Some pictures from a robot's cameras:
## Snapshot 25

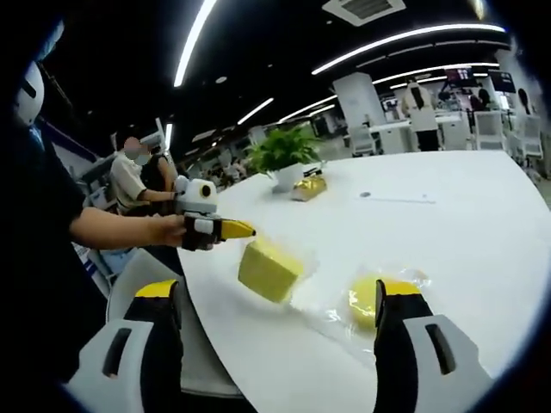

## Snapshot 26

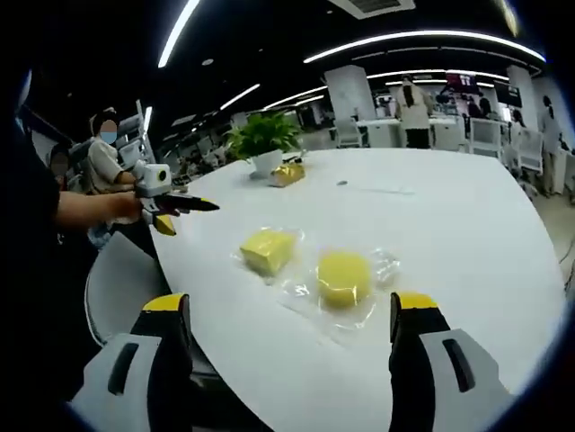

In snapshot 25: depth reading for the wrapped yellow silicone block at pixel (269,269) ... 0.24 meters.
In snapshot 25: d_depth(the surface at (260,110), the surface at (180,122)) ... 0.97 meters.
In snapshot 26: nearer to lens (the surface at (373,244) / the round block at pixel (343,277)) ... The round block at pixel (343,277).
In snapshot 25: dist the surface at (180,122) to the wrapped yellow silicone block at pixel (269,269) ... 5.09 meters.
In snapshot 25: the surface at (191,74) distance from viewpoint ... 2.47 meters.
